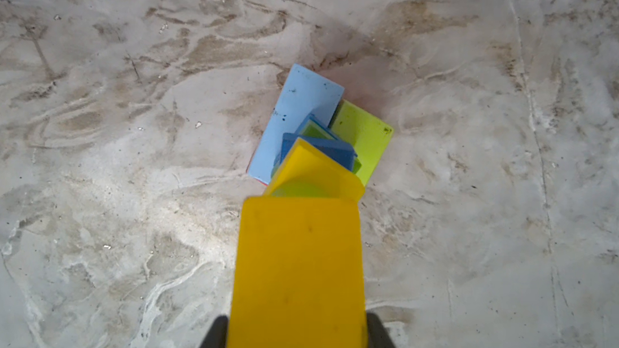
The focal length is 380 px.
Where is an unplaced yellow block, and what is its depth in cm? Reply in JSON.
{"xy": [298, 333], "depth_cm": 8.0}
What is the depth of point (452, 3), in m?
0.231
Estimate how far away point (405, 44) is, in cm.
23.5
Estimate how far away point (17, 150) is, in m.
0.243
